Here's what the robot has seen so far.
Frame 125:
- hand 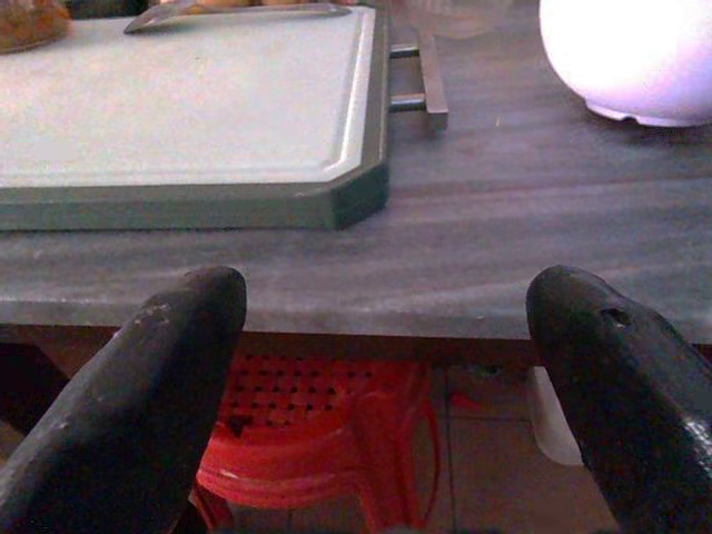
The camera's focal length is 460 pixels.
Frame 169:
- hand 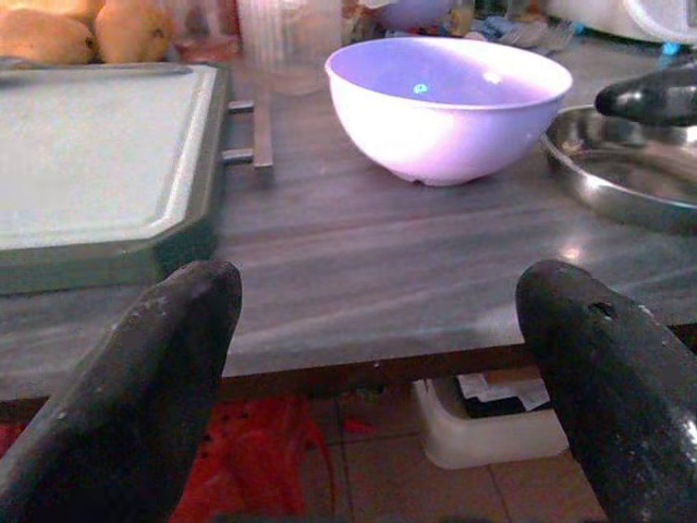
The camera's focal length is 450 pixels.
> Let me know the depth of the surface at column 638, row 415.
6.1 centimeters.
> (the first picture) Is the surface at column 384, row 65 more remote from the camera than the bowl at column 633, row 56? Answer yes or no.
Yes.
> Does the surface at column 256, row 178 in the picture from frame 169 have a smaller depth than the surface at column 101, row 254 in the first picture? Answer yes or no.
No.
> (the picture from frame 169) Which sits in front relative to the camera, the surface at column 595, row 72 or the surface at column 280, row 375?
The surface at column 280, row 375.
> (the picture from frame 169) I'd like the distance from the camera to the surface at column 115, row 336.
6.4 centimeters.
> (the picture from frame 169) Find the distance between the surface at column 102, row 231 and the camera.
19.2 centimeters.
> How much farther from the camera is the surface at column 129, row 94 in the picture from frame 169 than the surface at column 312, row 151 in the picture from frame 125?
13.6 centimeters.
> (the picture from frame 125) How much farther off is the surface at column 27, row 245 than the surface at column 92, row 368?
13.2 centimeters.
